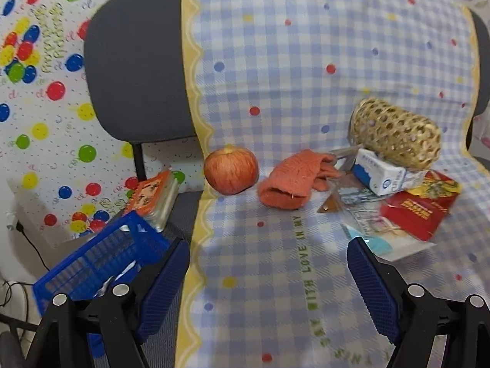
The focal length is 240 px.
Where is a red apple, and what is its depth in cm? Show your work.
Pixel: (231, 169)
Edges: (206, 180), (257, 159)
Apparent span = √((257 - 206)² + (180 - 159)²) = 55 px
Actual span ≈ 8.3 cm
Depth = focal length × actual span / apparent span = 240 × 8.3 / 55 = 36.2 cm
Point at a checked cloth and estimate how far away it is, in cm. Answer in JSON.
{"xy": [284, 302], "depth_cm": 21.7}
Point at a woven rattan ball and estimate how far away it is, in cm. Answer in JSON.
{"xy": [396, 134], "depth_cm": 27.7}
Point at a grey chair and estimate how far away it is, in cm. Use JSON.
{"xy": [138, 70], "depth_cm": 29.2}
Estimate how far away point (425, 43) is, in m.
0.307
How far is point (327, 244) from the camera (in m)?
0.265
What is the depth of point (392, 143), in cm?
28.5
